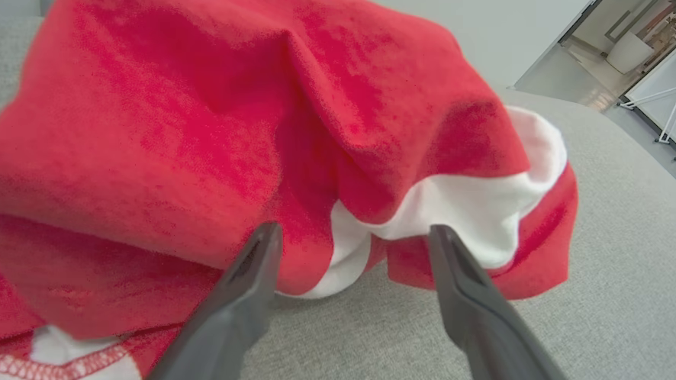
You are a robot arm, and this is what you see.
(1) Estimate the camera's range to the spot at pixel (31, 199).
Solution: Relative to the camera, the spot at pixel (31, 199) sits at a depth of 0.082 m.
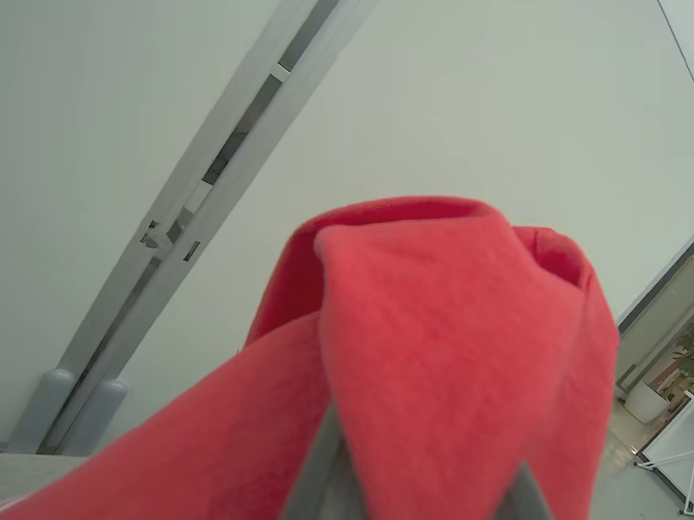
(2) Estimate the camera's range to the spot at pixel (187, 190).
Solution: Relative to the camera, the spot at pixel (187, 190) sits at a depth of 0.588 m.
